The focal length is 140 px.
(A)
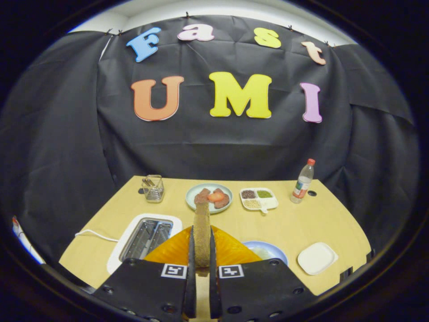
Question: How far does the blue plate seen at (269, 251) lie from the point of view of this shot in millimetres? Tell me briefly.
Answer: Around 322 millimetres.

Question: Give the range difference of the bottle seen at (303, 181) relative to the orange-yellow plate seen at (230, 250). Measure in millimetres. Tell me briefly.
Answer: Roughly 443 millimetres farther from the camera.

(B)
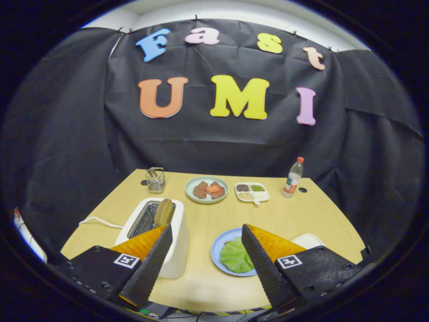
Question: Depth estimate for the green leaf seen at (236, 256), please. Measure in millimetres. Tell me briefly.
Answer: 312 millimetres or so.

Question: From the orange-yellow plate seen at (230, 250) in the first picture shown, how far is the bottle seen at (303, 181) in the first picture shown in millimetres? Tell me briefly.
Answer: Roughly 579 millimetres in a straight line.

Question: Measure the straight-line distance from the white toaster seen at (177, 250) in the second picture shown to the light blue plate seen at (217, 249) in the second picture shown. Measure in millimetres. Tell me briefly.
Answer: It's about 165 millimetres.

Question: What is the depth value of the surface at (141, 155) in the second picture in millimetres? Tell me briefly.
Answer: About 905 millimetres.

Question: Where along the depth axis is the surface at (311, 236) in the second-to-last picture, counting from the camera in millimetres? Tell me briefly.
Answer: That's 362 millimetres.

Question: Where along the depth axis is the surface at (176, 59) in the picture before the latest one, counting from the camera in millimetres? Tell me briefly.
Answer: Roughly 643 millimetres from the viewpoint.

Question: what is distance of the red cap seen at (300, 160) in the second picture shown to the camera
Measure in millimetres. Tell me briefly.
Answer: Roughly 573 millimetres.

